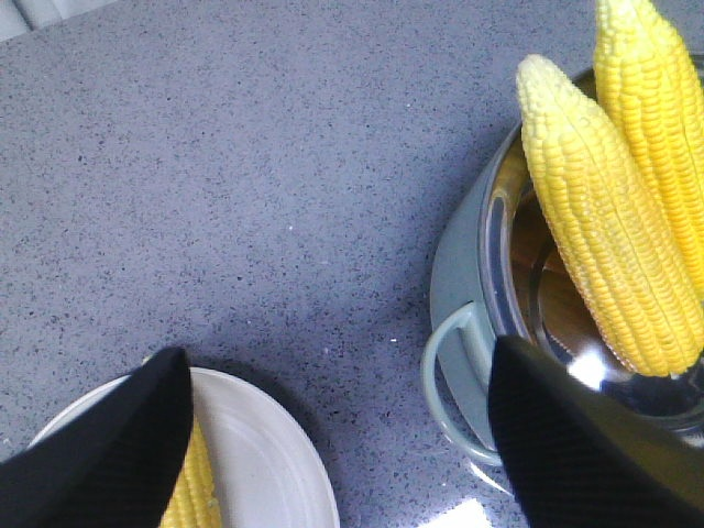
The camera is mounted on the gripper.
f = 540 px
(1) Which direction, left or right, do you sweep the corn to get it farther from the gripper, as the camera sees it?
Solution: right
(2) For someone facing the lens head-on, which arm, left or right, could reach the corn without crossing their body?
Solution: left
